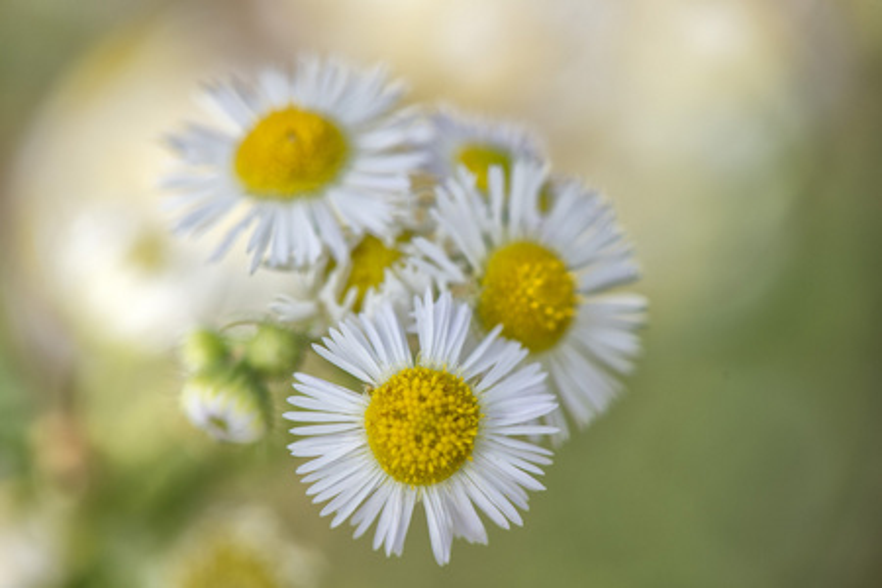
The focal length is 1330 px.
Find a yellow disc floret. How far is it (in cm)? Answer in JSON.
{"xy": [422, 426], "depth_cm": 7.3}
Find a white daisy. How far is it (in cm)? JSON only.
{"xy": [545, 279], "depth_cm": 8.2}
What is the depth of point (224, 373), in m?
0.08
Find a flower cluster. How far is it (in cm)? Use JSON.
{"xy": [410, 293], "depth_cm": 7.8}
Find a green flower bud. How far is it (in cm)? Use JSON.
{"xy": [228, 402], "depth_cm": 7.9}
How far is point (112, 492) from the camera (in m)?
0.11
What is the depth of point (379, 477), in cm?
7.4
